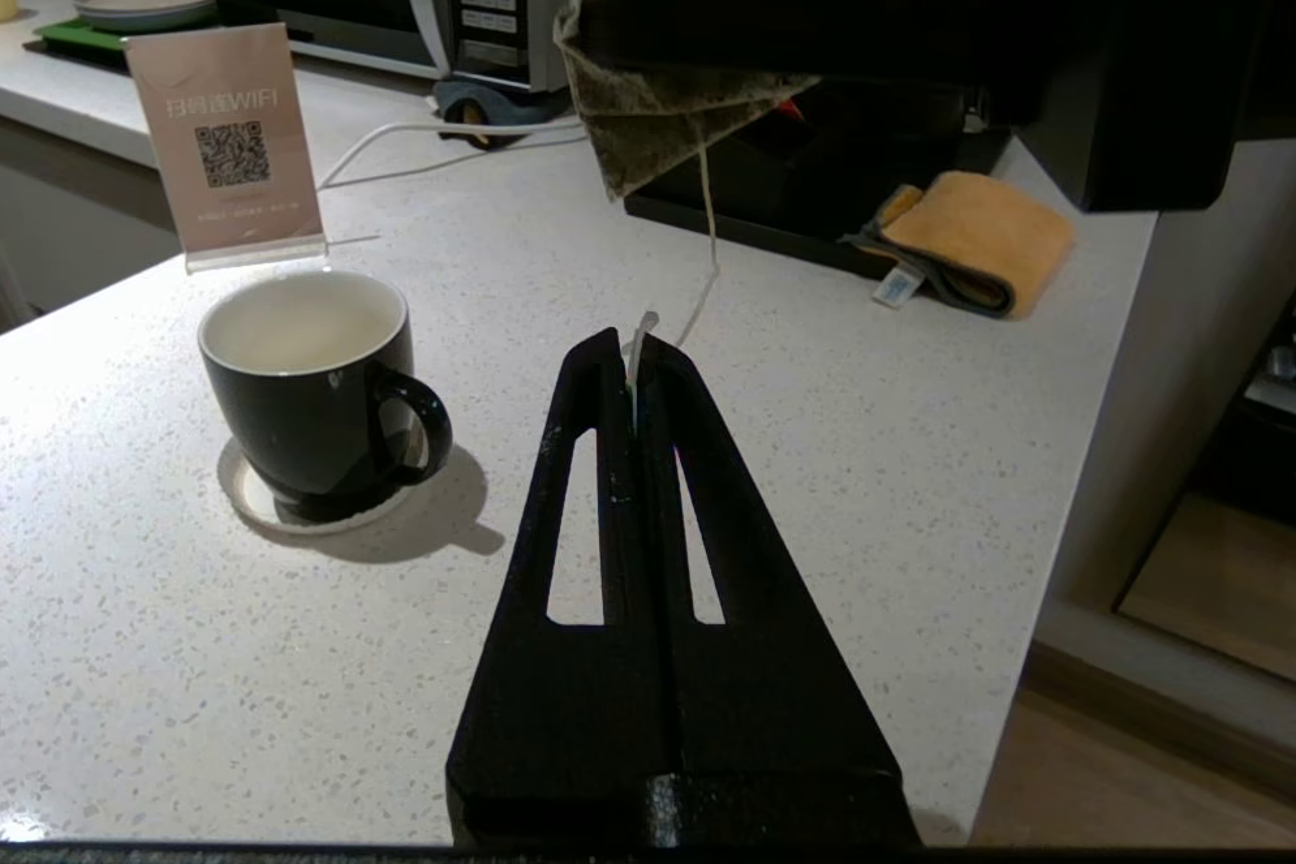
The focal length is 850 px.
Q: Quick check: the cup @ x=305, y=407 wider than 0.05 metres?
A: Yes.
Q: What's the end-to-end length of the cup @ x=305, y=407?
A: ~0.120 metres.
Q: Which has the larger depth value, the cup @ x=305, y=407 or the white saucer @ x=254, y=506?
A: The white saucer.
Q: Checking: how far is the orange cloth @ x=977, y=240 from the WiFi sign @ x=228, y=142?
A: ~0.515 metres.
